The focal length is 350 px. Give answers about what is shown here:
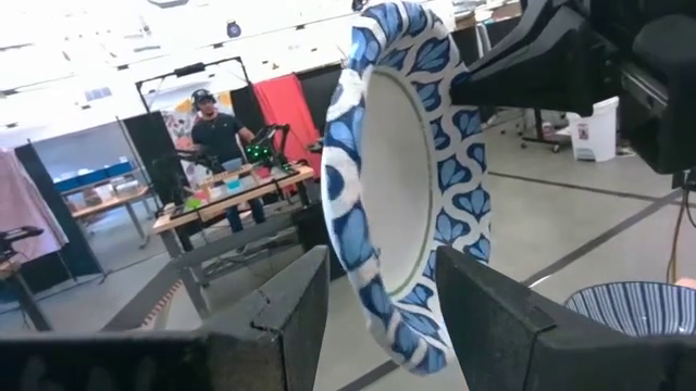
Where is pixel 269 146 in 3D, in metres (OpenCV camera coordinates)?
(-0.712, -0.464, 3.067)

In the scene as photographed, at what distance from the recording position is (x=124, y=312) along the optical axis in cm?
336.7

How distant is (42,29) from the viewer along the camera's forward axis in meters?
4.063

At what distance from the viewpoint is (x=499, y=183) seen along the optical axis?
3928mm

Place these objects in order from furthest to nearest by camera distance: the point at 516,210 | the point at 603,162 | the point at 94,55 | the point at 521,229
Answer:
the point at 94,55 → the point at 603,162 → the point at 516,210 → the point at 521,229

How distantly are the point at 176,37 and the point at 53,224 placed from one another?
9.637 ft

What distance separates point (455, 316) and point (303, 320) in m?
0.041

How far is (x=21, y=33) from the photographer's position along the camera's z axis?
404.6cm

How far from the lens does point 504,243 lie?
2.750 m

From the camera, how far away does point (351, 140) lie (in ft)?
0.394

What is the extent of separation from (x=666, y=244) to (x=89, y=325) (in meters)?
4.730

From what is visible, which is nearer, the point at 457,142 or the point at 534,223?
the point at 457,142

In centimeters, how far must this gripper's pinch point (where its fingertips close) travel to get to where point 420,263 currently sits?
12.1

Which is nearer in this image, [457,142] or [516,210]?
[457,142]

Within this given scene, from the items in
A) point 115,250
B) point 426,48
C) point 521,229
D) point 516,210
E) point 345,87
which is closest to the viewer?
point 345,87

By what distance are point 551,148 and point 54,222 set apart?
21.620 feet

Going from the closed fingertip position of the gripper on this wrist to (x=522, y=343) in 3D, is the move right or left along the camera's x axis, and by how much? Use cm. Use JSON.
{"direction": "right", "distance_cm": 2.0}

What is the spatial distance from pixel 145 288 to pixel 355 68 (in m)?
4.395

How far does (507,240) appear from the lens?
278.6cm

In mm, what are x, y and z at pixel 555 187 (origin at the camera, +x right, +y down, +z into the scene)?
(2016, -118, 3456)

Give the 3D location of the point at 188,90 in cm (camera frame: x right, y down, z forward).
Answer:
(-159.7, -107.0, 344.7)

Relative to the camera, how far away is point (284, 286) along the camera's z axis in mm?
77

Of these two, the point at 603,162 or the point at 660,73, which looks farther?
the point at 603,162

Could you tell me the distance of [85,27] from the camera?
4.111m

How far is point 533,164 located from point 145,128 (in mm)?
4621

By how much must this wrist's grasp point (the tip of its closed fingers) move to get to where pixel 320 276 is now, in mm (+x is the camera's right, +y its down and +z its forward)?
(-18, 0, -24)

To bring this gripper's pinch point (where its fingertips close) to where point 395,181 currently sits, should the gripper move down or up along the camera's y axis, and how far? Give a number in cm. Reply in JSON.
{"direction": "up", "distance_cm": 3.0}
